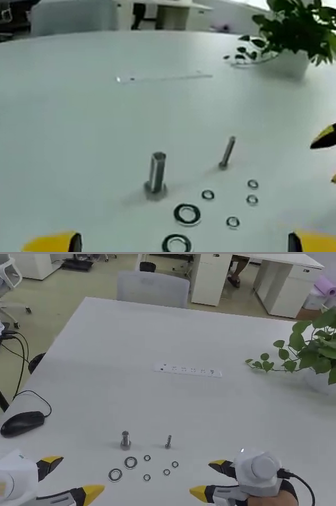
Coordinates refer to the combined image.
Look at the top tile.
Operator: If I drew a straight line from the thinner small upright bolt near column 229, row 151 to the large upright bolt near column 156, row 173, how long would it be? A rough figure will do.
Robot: Close to 130 mm.
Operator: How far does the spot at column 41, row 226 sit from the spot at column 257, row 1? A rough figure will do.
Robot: I get 3556 mm.
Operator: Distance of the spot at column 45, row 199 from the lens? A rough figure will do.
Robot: About 288 mm.
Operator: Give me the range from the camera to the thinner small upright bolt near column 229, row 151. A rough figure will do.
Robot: Somewhere near 367 mm.
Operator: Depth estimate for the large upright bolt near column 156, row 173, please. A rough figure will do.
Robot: It's about 300 mm away.
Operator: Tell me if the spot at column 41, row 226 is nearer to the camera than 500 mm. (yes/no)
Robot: Yes.
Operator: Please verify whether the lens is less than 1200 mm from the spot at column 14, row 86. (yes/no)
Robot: Yes.
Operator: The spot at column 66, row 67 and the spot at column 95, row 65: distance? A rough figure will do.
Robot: My estimate is 93 mm.
